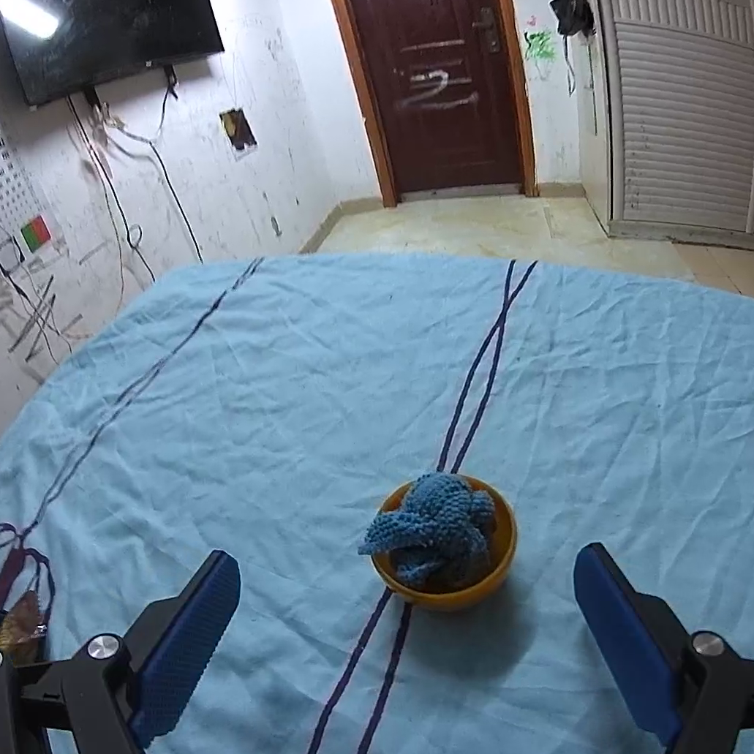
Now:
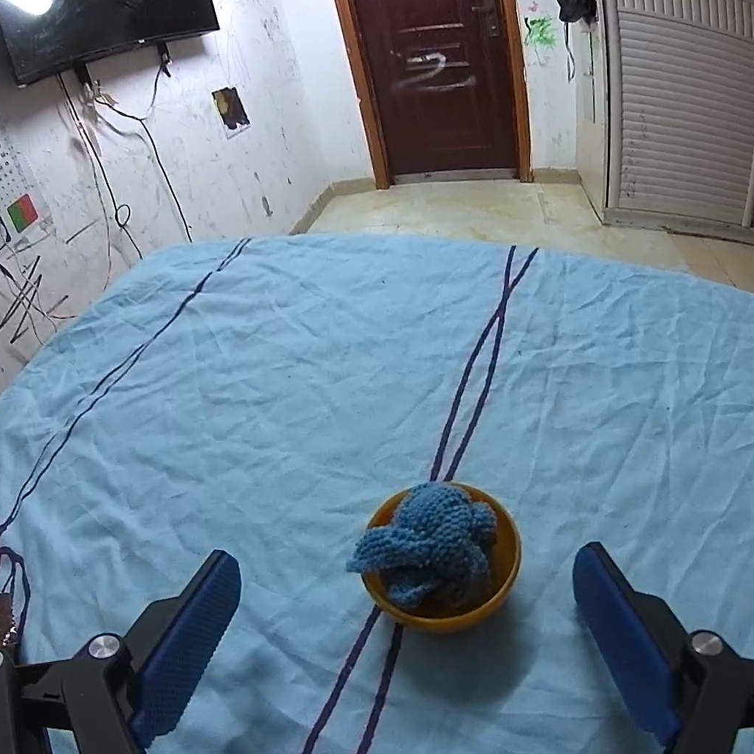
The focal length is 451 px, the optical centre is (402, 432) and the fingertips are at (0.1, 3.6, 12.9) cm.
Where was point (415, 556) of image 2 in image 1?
[420, 536]
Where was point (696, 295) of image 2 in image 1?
[688, 299]
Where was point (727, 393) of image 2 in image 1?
[717, 389]
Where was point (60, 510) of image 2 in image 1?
[84, 512]
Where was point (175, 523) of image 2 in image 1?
[198, 521]
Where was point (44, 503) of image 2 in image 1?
[68, 507]
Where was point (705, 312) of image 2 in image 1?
[696, 315]
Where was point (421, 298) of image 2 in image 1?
[426, 311]
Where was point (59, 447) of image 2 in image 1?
[83, 455]
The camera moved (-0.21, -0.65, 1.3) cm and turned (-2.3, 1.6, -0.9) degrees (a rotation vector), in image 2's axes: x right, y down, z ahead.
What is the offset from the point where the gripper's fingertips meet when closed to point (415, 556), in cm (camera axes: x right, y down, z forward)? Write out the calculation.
Same point in image 1: (420, 536)
Lens distortion: small
With the camera's turn undone = (420, 536) rotated by (2.3, -1.6, 0.9) degrees = (406, 517)
Parallax in y = 517 − 556 = -39 px
Pixels from centre = 517 − 432 = 85 px
Depth = (focal length × move down − pixels from centre × move ahead) ÷ parallax = (451 × (-0.65) − 85 × 1.3) ÷ (-39) = (-293.15 − 110.5) ÷ (-39) = -403.65 ÷ (-39) = 10.3 cm
Right of the camera = (x − centre x) × depth ÷ focal length = (415 − 402) × 10.3 ÷ 451 = 0.3 cm
Down from the camera = (y − centre y) × depth ÷ focal length = (556 − 432) × 10.3 ÷ 451 = 2.8 cm
Offset = (right, down, depth) − fingertips = (0.3, 2.8, 10.3) − (0.1, 3.6, 12.9) = (0.2, -0.8, -2.6) cm
Between the fingers? maybe
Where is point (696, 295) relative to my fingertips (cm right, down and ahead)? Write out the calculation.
Same point in image 1: (688, 299)
Lens distortion: too large to triangulate
Estimated depth ≈ 19.4 cm
Right of the camera ≈ 15.6 cm
Down from the camera ≈ -7.3 cm
Offset = (right, down, depth) − fingertips = (15.6, -7.3, 19.4) − (0.1, 3.6, 12.9) = (15.5, -10.9, 6.5) cm
Between the fingers? no
